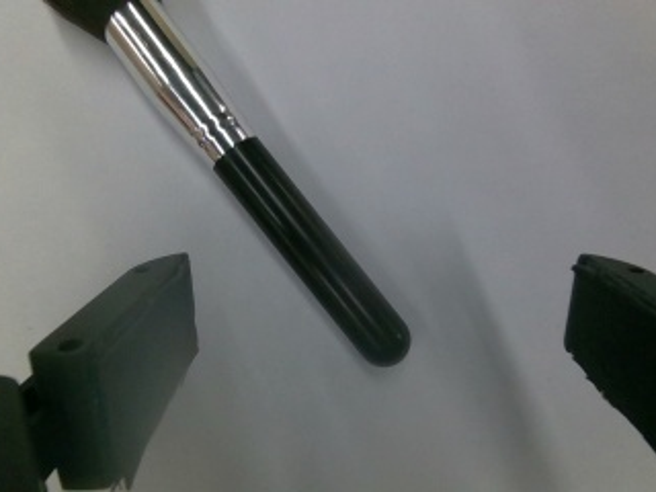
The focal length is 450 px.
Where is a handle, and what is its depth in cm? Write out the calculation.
Pixel: (302, 236)
Edge pixels: (232, 150), (400, 360)
Apparent span = √((400 − 232)² + (360 − 150)²) = 269 px
Physical span ≈ 7.9 cm
Depth = focal length × physical span / apparent span = 450 × 7.9 / 269 = 13.2 cm
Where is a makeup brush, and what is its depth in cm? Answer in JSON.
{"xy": [130, 25], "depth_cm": 12.6}
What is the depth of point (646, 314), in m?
0.072
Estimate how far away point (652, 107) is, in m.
0.144
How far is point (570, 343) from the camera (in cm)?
9.5
